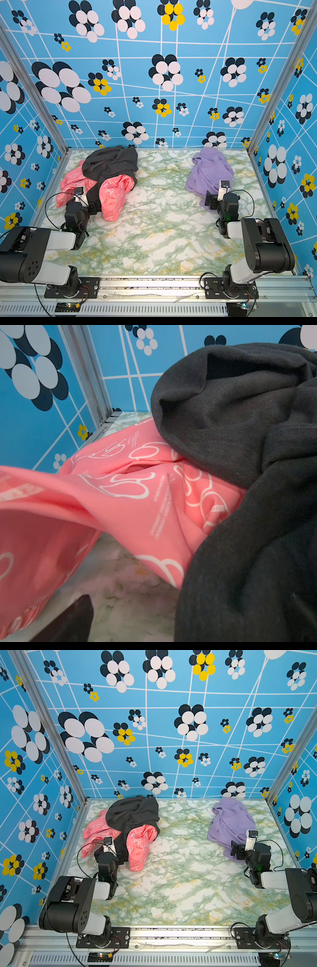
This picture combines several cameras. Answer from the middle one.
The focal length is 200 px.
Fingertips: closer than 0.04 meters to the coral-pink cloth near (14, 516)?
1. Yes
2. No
2
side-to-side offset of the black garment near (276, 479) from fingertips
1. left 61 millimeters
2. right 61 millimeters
2
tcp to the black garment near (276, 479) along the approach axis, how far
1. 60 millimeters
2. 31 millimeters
1
